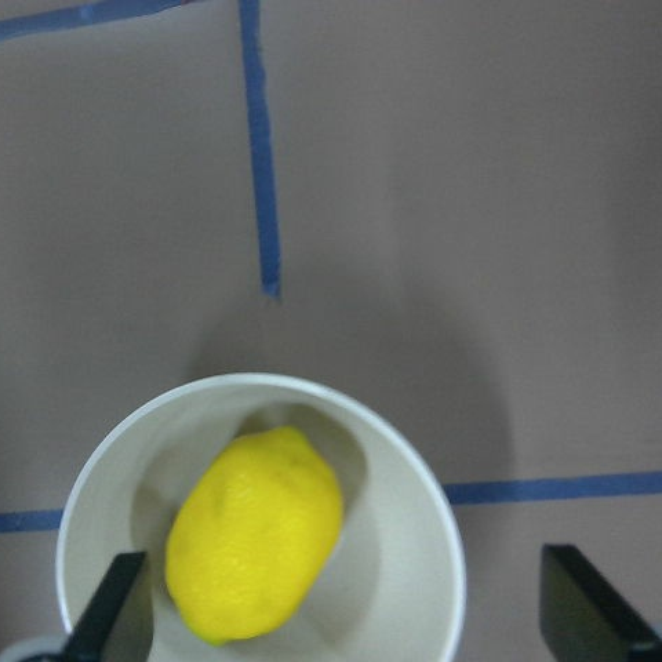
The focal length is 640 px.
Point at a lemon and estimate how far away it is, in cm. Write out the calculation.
Location: (255, 530)
Endpoints: (192, 631), (310, 446)
Apparent size = sqrt((310 - 192)^2 + (631 - 446)^2) = 219 px
Real size: about 8.7 cm
Depth = focal length * real size / apparent size = 640 * 8.7 / 219 = 25.4 cm
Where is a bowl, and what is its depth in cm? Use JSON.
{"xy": [384, 600], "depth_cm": 28.5}
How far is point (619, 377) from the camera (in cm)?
27.9
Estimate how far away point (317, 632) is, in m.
0.305
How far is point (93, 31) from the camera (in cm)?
29.9
